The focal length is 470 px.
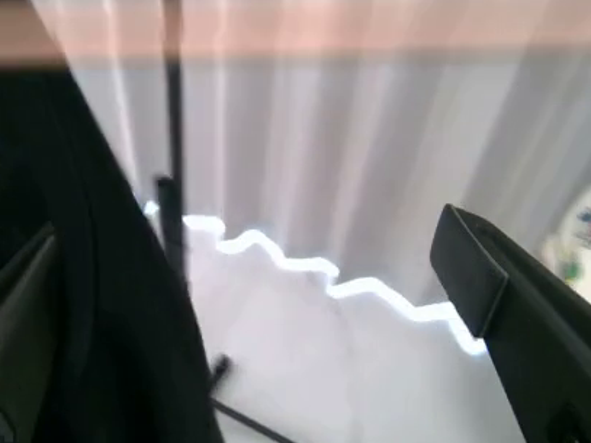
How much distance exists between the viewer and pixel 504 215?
112.0 cm

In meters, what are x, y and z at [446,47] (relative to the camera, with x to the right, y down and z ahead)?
(0.276, -0.324, 0.930)

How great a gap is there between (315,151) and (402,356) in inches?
24.23

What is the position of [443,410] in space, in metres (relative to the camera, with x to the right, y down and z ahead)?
(0.372, 0.482, 1.253)

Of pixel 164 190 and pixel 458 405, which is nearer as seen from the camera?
pixel 164 190

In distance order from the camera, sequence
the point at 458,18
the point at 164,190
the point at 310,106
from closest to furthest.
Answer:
1. the point at 164,190
2. the point at 458,18
3. the point at 310,106

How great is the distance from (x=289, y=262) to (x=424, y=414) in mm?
559

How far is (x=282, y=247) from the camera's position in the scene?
1.46m

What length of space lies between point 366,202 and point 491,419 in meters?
0.63

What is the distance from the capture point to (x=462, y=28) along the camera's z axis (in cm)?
89.9

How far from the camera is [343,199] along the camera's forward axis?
125.4 centimetres

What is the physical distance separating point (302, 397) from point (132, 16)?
1055 millimetres

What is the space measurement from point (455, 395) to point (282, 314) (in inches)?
19.61

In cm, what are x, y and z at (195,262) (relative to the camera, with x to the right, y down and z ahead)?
(-32.0, 12.8, 146.9)

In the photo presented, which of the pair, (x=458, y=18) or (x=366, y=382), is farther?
(x=366, y=382)

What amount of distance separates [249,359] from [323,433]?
0.27 metres

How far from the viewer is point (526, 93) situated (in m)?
0.93

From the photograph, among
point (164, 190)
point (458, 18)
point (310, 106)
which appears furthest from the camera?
point (310, 106)

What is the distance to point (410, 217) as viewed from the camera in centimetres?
121.4

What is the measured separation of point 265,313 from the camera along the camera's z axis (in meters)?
1.38

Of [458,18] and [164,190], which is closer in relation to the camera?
[164,190]

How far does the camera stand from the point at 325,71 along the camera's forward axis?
104.7 cm

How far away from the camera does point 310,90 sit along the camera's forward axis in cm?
108.9
